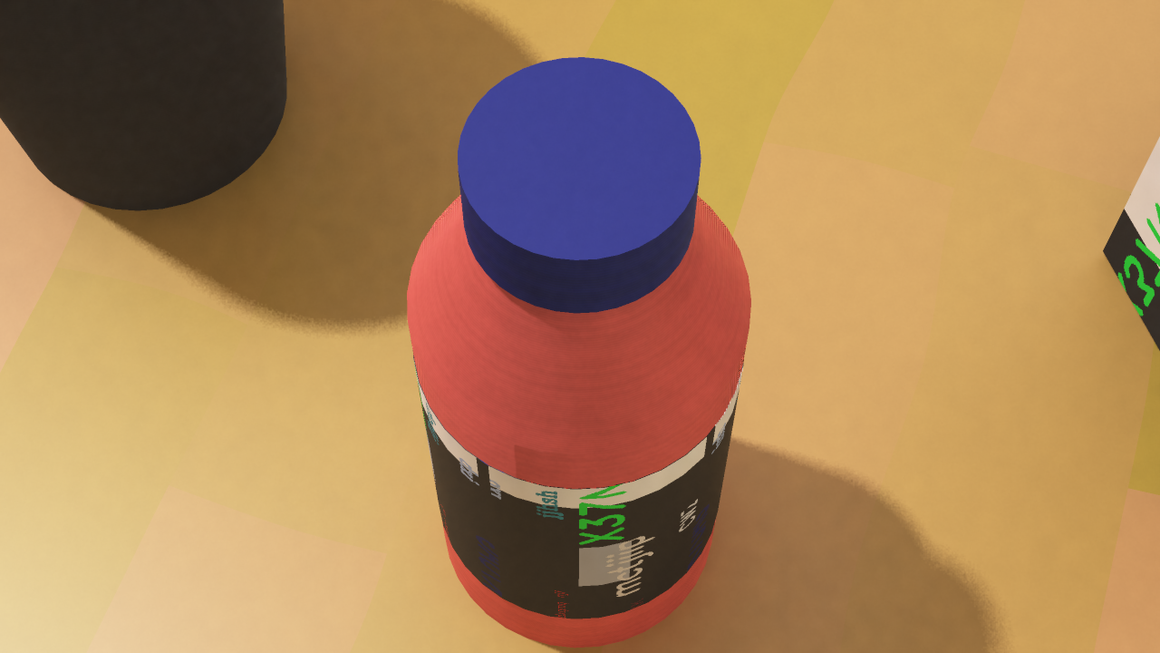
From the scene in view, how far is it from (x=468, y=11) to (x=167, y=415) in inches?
4.26

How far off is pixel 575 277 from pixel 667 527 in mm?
69

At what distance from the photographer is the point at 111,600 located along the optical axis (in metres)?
0.314

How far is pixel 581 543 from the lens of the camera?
0.879 ft

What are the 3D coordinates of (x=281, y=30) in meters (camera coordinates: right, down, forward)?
(-0.057, -0.057, 0.343)

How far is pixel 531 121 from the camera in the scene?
223mm

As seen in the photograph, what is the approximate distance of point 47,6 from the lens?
0.285 m

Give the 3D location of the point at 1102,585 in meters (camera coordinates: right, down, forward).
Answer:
(0.092, 0.046, 0.316)

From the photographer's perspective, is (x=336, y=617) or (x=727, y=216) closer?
(x=336, y=617)

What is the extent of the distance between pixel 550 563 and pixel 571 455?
41 millimetres

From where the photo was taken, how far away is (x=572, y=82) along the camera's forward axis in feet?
0.741

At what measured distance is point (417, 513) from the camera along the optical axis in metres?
0.322

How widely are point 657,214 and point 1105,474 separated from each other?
14.5 centimetres

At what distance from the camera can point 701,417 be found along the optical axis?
246 millimetres

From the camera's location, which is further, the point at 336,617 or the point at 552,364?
the point at 336,617

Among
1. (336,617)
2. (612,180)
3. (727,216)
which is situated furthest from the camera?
(727,216)

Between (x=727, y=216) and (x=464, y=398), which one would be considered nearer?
(x=464, y=398)

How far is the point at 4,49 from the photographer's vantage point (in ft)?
0.980

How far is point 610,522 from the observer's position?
262 mm

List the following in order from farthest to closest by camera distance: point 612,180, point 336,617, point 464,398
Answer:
point 336,617
point 464,398
point 612,180

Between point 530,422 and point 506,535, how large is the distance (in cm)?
3.9

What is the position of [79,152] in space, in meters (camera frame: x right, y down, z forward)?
(-0.093, -0.032, 0.331)
